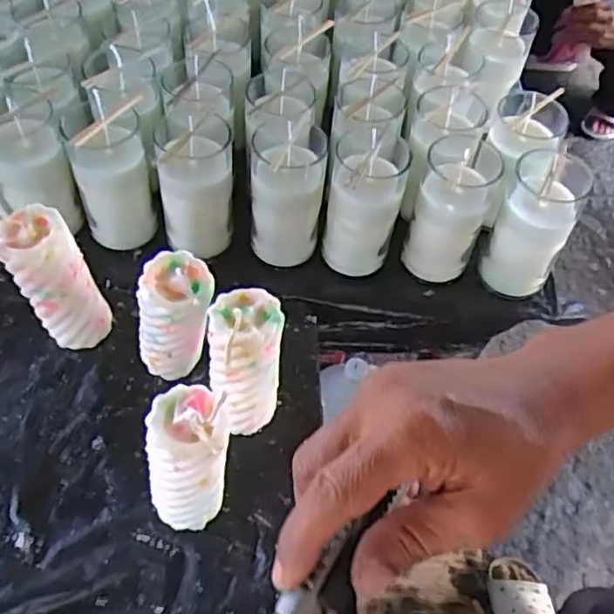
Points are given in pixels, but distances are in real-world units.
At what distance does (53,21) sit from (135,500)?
1.592 ft

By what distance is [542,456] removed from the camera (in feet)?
0.848

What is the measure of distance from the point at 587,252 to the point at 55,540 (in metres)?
1.491

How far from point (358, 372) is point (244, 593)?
25.24 inches

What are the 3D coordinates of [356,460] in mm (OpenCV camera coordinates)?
(19, 59, 249)

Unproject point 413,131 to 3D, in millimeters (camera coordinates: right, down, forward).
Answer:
(99, -163, 602)

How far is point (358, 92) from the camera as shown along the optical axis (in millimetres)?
644

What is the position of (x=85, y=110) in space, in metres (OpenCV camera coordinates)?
(-0.209, -0.186, 0.614)

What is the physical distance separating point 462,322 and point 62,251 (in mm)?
391

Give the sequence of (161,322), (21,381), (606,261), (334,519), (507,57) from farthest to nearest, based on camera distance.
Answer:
(606,261)
(507,57)
(21,381)
(161,322)
(334,519)

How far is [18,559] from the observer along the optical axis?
1.580ft

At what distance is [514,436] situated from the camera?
0.258 m

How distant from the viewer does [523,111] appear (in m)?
0.609

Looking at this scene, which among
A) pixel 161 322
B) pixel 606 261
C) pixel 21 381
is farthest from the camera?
pixel 606 261

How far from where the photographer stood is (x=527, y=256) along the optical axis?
1.963ft

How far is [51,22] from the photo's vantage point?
662mm

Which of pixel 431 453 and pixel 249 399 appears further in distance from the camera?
pixel 249 399

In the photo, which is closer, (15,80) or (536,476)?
(536,476)

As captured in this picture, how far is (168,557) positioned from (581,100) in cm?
199.8

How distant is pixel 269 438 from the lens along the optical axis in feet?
1.806

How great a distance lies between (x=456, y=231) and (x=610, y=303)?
1.136 m

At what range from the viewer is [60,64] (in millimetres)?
636

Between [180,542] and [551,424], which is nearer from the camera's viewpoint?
[551,424]
